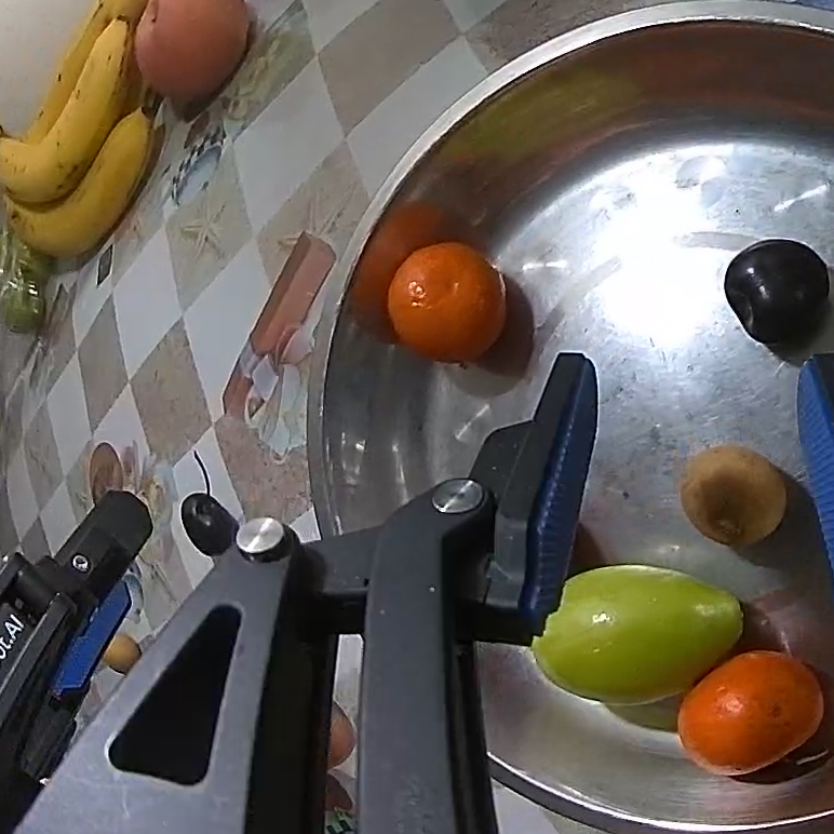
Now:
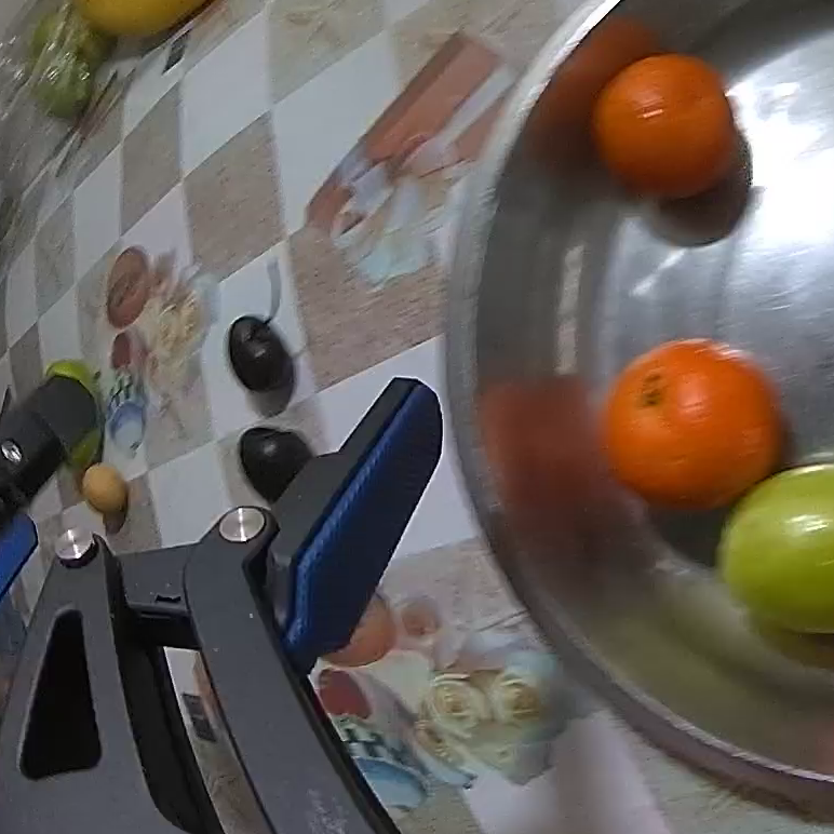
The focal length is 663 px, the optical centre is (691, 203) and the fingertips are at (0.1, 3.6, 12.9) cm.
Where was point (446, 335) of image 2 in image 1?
[314, 501]
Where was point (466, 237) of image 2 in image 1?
[313, 421]
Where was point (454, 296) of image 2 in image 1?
[313, 470]
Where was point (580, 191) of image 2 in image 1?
[395, 367]
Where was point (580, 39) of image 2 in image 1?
[365, 243]
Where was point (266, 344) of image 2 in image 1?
[212, 515]
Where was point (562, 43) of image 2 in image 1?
[354, 248]
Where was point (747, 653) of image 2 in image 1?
[614, 730]
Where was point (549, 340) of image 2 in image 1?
[393, 492]
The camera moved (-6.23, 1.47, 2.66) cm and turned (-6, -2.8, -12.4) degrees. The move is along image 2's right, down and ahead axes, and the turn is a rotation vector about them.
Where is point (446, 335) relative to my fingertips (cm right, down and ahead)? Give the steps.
Same point in image 1: (314, 501)
Lens distortion: too large to triangulate
Depth ≈ 15.2 cm
Right of the camera ≈ -6.0 cm
Down from the camera ≈ 3.2 cm
From the fingertips = (right, down, depth) - fingertips = (-6.0, 3.2, 15.2) - (0.1, 3.6, 12.9) = (-6.1, -0.4, 2.3) cm
Between the fingers? no
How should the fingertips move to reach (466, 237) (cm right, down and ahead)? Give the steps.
Same point in image 1: (313, 421)
Lens distortion: too large to triangulate
Depth ≈ 15.9 cm
Right of the camera ≈ -5.6 cm
Down from the camera ≈ 0.9 cm
From the fingertips = (right, down, depth) - fingertips = (-5.6, 0.9, 15.9) - (0.1, 3.6, 12.9) = (-5.7, -2.7, 3.0) cm
Between the fingers? no
